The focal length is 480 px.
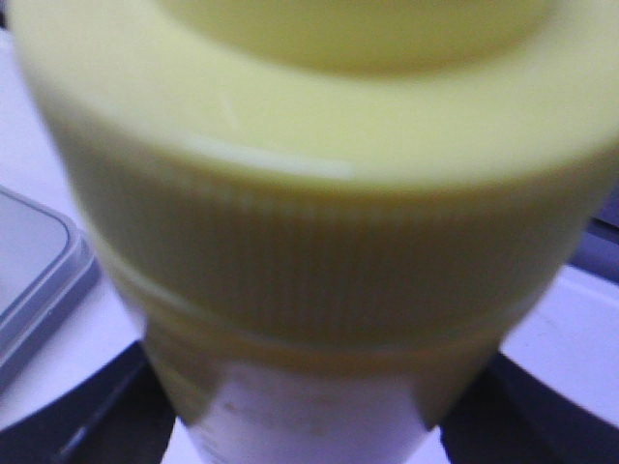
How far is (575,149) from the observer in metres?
0.107

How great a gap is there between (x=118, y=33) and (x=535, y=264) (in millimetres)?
96

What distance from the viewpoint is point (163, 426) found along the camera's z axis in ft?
0.317

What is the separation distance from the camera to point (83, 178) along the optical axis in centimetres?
7.6

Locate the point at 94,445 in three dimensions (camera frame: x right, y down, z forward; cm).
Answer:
(-2.9, 3.1, 6.6)

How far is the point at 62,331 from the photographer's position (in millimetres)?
274

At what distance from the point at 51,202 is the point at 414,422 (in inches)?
12.78

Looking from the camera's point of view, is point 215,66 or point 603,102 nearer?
point 215,66

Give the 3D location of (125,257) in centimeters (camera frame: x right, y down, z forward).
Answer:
(-2.7, 0.5, 7.0)

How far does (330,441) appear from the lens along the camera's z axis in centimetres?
6.0

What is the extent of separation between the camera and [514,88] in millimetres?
103

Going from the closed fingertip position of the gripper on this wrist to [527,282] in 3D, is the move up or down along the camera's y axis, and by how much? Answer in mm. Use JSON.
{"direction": "up", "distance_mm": 18}

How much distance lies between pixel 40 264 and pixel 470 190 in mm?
250

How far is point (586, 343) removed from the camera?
0.351m

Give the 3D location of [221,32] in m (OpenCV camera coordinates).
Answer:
(-0.015, -0.034, 0.086)

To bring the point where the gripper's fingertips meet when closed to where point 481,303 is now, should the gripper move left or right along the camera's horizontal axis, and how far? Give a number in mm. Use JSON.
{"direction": "right", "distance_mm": 28}

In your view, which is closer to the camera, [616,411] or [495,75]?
[495,75]

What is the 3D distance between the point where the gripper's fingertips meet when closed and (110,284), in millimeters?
221

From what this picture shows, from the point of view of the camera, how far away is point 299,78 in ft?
0.276

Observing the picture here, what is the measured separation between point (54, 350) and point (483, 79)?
10.30 inches

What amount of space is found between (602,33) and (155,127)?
0.114 m

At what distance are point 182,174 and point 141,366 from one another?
0.045 m

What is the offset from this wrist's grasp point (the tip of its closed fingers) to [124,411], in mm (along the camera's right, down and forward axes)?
(-32, -1, -39)

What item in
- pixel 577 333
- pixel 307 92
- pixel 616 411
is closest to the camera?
pixel 307 92

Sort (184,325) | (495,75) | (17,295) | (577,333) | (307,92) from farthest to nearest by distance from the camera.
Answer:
1. (577,333)
2. (17,295)
3. (495,75)
4. (307,92)
5. (184,325)

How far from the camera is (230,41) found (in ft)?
0.281

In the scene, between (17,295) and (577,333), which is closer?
(17,295)
